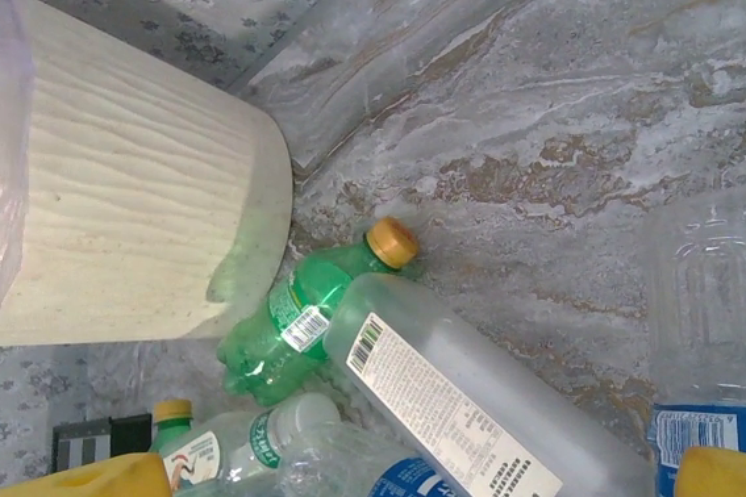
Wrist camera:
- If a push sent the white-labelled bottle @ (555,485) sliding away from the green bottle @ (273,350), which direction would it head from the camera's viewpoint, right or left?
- right
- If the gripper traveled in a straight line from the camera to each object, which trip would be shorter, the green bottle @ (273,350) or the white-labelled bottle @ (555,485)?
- the white-labelled bottle
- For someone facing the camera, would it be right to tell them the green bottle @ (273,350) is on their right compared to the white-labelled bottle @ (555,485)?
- yes
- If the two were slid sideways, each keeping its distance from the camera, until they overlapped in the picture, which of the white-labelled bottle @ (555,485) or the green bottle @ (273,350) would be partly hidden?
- the green bottle
